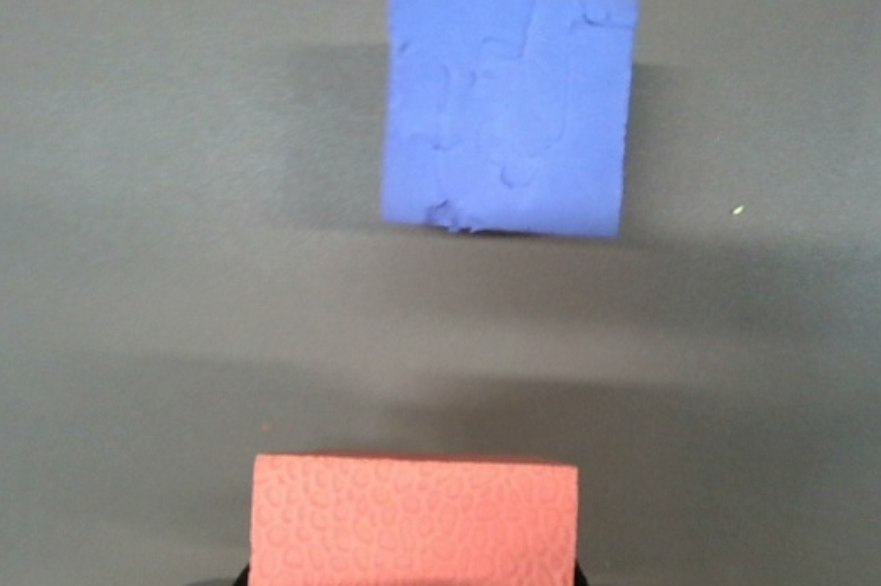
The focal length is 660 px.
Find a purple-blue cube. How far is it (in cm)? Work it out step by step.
Location: (511, 79)
Opposite edges: (389, 104), (625, 115)
Apparent size = sqrt((625 - 389)^2 + (115 - 104)^2) = 236 px
Real size ≈ 5.9 cm
Distance = focal length * real size / apparent size = 660 * 5.9 / 236 = 16.5 cm
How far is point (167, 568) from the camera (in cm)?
25.2
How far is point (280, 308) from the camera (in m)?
0.233
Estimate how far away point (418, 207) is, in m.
0.167
